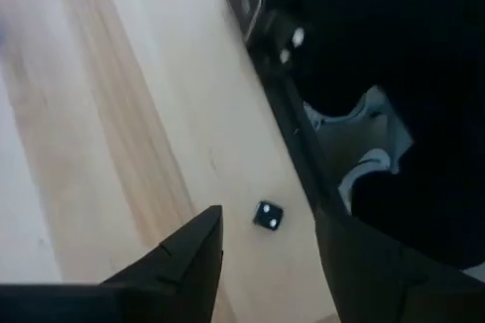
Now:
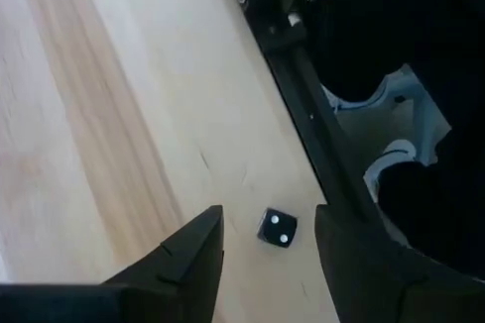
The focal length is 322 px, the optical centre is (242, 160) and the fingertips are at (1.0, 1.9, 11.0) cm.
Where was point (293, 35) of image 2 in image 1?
[283, 66]
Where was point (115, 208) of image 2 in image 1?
[141, 201]
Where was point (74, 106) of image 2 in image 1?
[109, 118]
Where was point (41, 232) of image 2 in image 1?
[81, 218]
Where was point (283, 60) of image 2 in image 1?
[275, 86]
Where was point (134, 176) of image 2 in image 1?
[156, 176]
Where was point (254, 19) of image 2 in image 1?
[253, 52]
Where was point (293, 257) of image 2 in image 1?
[279, 238]
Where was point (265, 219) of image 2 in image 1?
[258, 208]
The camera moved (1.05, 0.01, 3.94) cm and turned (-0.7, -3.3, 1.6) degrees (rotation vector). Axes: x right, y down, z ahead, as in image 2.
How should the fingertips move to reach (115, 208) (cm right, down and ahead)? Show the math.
In image 1: (141, 201)
Lens distortion: small
Without the rotation = (141, 201) rotated by (0.7, 3.3, -1.6) degrees = (162, 199)
Shift in x = 162 - 115 = 47 px
Pixels from centre = 162 - 242 = -80 px
Depth = (focal length * move right - pixels from centre * move ahead) / shift = (322 * 1.05 - (-80) * 3.94) / 47 = (338.1 - (-315.2)) / 47 = 653.3 / 47 = 13.9 cm
Right of the camera = (x - centre x) * depth / focal length = (115 - 242) * 13.9 / 322 = -5.5 cm
Down from the camera = (y - centre y) * depth / focal length = (208 - 160) * 13.9 / 322 = 2.1 cm
From the fingertips = (right, down, depth) - fingertips = (-5.5, 2.1, 13.9) - (1.0, 1.9, 11.0) = (-6.5, 0.2, 2.9) cm
Would closing now pinch that exact spot? no
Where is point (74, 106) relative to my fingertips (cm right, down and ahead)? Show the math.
In image 1: (109, 118)
Lens distortion: small
Without the rotation = (109, 118) rotated by (0.7, 3.3, -1.6) degrees = (129, 118)
Shift in x = 129 - 74 = 55 px
Pixels from centre = 129 - 242 = -113 px
Depth = (focal length * move right - pixels from centre * move ahead) / shift = (322 * 1.05 - (-113) * 3.94) / 55 = (338.1 - (-445.22)) / 55 = 783.32 / 55 = 14.2 cm
Right of the camera = (x - centre x) * depth / focal length = (74 - 242) * 14.2 / 322 = -7.4 cm
Down from the camera = (y - centre y) * depth / focal length = (106 - 160) * 14.2 / 322 = -2.4 cm
From the fingertips = (right, down, depth) - fingertips = (-7.4, -2.4, 14.2) - (1.0, 1.9, 11.0) = (-8.4, -4.3, 3.2) cm
Would closing now pinch that exact spot? no
